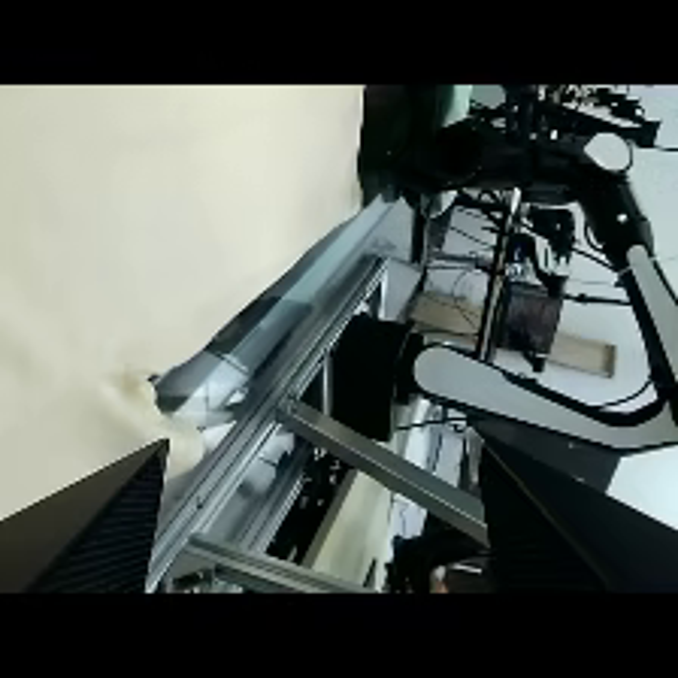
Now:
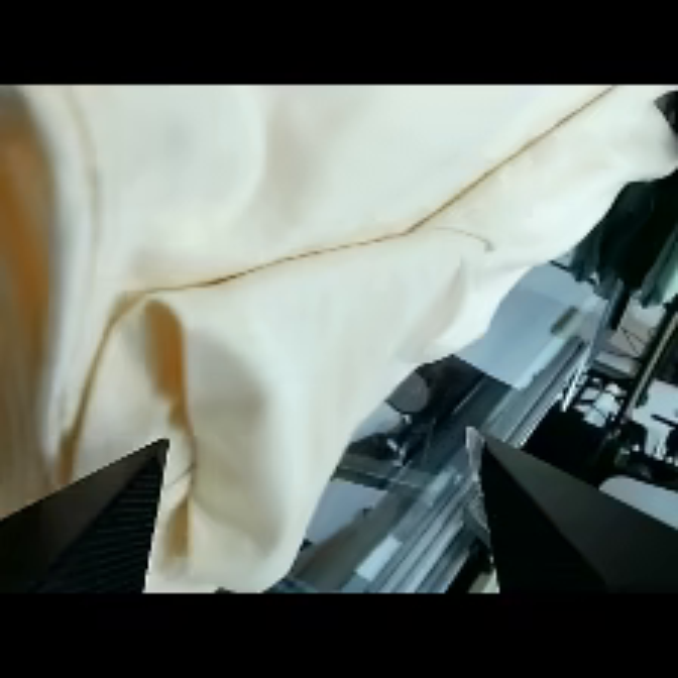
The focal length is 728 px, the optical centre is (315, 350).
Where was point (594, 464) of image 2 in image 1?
[402, 353]
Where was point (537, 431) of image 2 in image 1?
[344, 336]
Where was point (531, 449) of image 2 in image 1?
[341, 354]
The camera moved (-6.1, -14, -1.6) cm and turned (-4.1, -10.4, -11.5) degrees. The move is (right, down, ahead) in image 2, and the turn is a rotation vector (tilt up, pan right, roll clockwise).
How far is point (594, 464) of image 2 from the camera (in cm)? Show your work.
In image 1: (402, 353)
Lens distortion: small
Corrected for the turn = (402, 353) rotated by (4.1, 10.4, 11.5) degrees = (543, 332)
Shift in y = 332 - 464 = -132 px
Pixels from centre = 332 - 350 = -18 px
Depth = (focal length × move down - pixels from centre × move ahead) / shift = (728 × (-14) - (-18) × (-1.6)) / (-132) = (-10192 - 28.8) / (-132) = -10220.8 / (-132) = 77.4 cm
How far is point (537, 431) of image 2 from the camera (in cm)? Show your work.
In image 1: (344, 336)
Lens distortion: small
Corrected for the turn = (344, 336) rotated by (4.1, 10.4, 11.5) degrees = (486, 303)
Shift in y = 303 - 431 = -128 px
Pixels from centre = 303 - 350 = -47 px
Depth = (focal length × move down - pixels from centre × move ahead) / shift = (728 × (-14) - (-47) × (-1.6)) / (-128) = (-10192 - 75.2) / (-128) = -10267.2 / (-128) = 80.2 cm
